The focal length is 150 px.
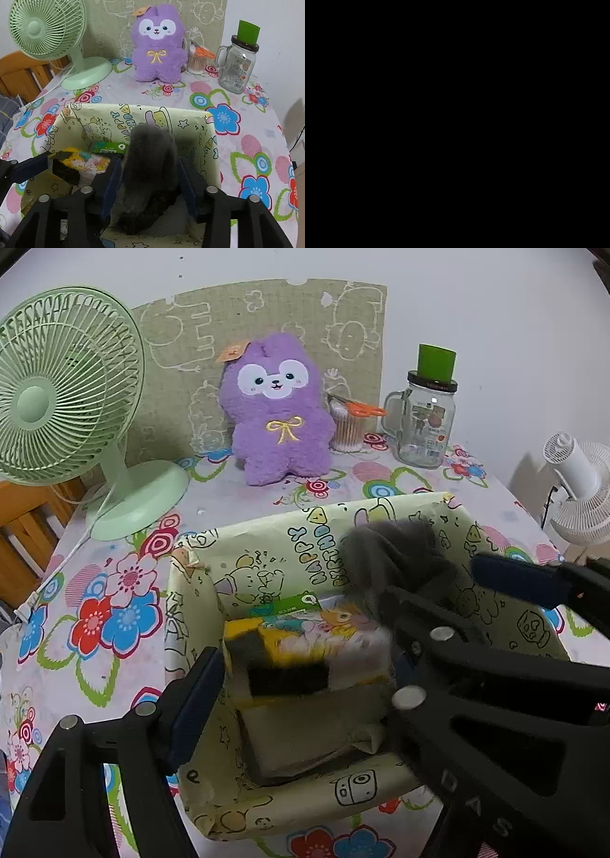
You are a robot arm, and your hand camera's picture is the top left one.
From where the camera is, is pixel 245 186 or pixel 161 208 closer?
pixel 161 208

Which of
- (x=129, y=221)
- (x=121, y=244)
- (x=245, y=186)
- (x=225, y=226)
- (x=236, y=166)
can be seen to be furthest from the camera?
(x=236, y=166)

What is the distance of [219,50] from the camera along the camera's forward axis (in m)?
0.323

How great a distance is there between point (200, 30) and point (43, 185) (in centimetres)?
49.7

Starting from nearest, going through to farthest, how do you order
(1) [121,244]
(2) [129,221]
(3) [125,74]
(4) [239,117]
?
(1) [121,244] → (2) [129,221] → (4) [239,117] → (3) [125,74]

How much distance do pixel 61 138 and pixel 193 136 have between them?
17.7cm

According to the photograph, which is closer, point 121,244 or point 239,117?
point 121,244

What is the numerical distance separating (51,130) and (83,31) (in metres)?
0.226

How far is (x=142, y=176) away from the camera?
136 millimetres

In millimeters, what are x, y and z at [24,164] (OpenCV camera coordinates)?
(-117, 38, 94)

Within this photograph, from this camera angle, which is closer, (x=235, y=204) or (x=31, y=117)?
(x=235, y=204)

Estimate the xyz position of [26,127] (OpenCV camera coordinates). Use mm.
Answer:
(-331, 9, 284)

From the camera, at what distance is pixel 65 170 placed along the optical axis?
0.391 feet

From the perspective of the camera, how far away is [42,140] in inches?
10.29

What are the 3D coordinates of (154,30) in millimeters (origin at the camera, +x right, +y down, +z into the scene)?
(6, -222, 303)

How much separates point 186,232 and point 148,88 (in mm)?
310

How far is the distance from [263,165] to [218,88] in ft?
0.741

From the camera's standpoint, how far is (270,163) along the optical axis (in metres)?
0.216

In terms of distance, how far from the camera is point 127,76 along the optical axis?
396 mm

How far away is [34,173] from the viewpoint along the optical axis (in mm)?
104

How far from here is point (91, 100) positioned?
33.5cm

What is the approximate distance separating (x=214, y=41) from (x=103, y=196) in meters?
0.472

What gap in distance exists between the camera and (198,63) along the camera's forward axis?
0.369 m
